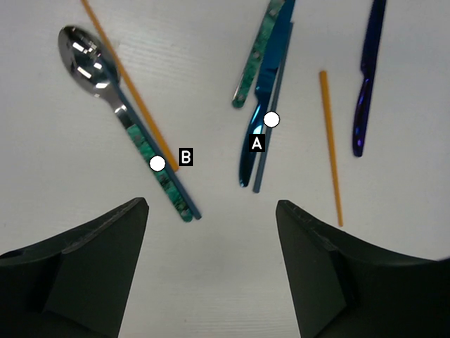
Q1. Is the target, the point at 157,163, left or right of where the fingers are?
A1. Left

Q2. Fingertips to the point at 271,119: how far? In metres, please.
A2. 0.179 m

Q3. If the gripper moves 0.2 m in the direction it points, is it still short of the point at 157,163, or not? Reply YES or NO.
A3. NO

